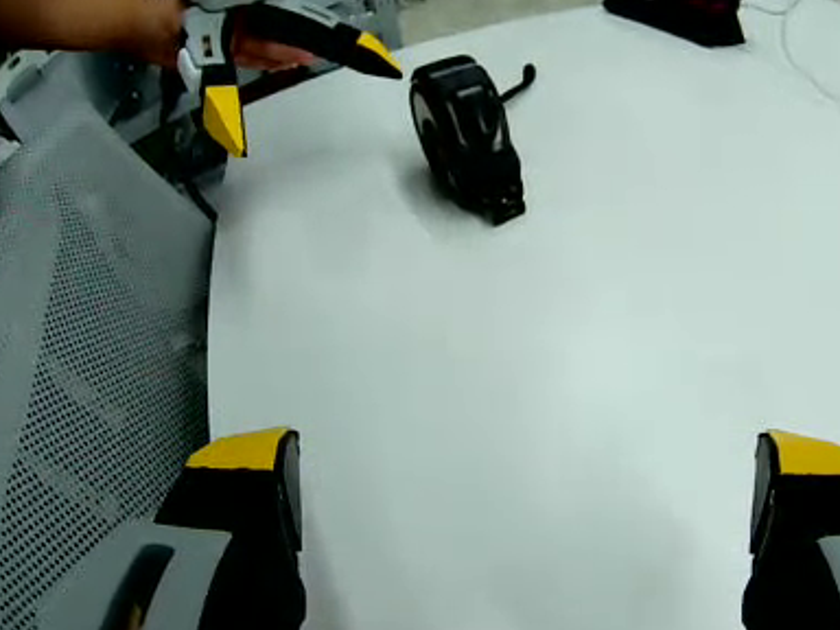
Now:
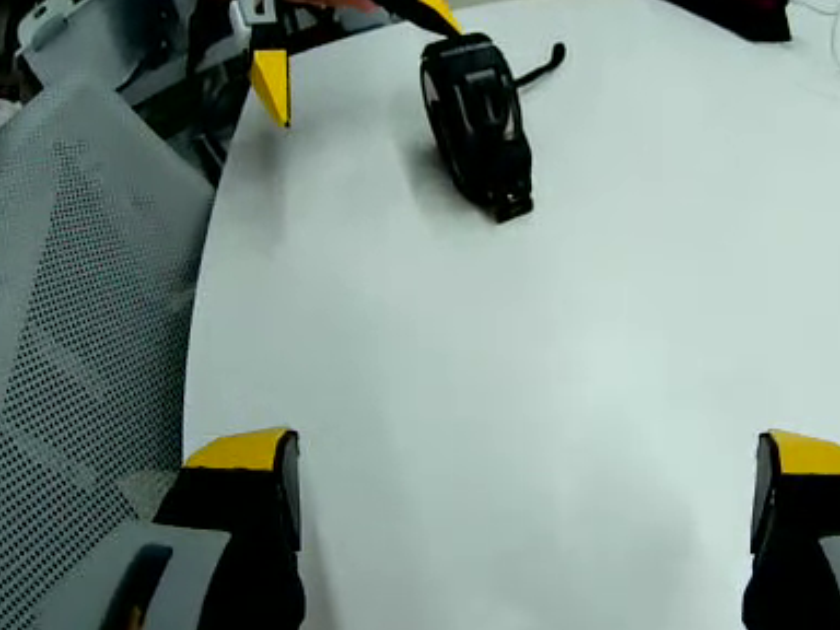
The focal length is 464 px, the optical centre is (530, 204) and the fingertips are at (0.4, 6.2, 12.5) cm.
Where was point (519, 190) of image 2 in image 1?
[512, 194]
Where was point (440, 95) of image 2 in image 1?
[433, 112]
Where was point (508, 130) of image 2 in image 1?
[496, 141]
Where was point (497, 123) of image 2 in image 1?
[488, 134]
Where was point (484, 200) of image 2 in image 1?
[479, 206]
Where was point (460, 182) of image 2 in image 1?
[454, 192]
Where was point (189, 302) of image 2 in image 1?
[202, 335]
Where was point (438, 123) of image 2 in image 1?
[430, 140]
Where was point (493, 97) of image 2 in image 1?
[483, 110]
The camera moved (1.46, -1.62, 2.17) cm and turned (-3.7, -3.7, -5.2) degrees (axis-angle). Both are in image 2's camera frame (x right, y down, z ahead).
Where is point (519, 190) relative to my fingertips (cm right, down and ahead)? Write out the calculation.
Match in image 1: (512, 194)
Lens distortion: small
Corrected for the turn = (512, 194) rotated by (3.7, 3.7, 5.2) degrees = (544, 164)
Parallax in y = 164 - 190 = -26 px
Pixels from centre = 164 - 204 = -40 px
Depth = (focal length * move down - pixels from centre * move ahead) / parallax = (464 * (-1.62) - (-40) * 2.17) / (-26) = (-751.68 - (-86.8)) / (-26) = -664.88 / (-26) = 25.6 cm
Right of the camera = (x - centre x) * depth / focal length = (519 - 530) * 25.6 / 464 = -0.6 cm
Down from the camera = (y - centre y) * depth / focal length = (190 - 204) * 25.6 / 464 = -0.8 cm
From the fingertips = (right, down, depth) - fingertips = (-0.6, -0.8, 25.6) - (0.4, 6.2, 12.5) = (-1.0, -7.0, 13.1) cm
Is that point where the fingertips would close? no
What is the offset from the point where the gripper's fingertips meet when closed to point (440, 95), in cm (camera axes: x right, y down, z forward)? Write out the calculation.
Match in image 1: (433, 112)
Lens distortion: small
Corrected for the turn = (433, 112) rotated by (3.7, 3.7, 5.2) degrees = (473, 74)
Parallax in x = 473 - 440 = 33 px
Pixels from centre = 473 - 530 = -57 px
Depth = (focal length * move right - pixels from centre * move ahead) / parallax = (464 * 1.46 - (-57) * 2.17) / 33 = (677.44 - (-123.69)) / 33 = 801.13 / 33 = 24.3 cm
Right of the camera ~ -4.9 cm
Down from the camera ~ -6.0 cm
From the fingertips = (right, down, depth) - fingertips = (-4.9, -6.0, 24.3) - (0.4, 6.2, 12.5) = (-5.3, -12.2, 11.8) cm
Is that point where the fingertips would close? no
